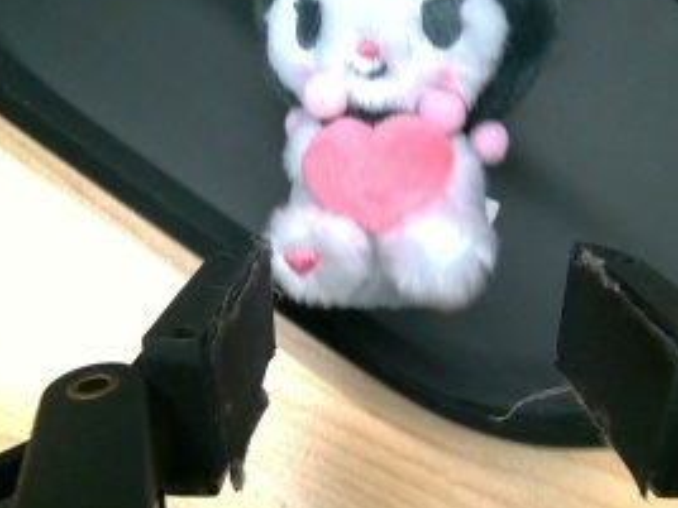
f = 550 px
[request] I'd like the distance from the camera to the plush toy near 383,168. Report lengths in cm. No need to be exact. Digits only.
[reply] 11
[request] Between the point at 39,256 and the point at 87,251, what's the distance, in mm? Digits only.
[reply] 15
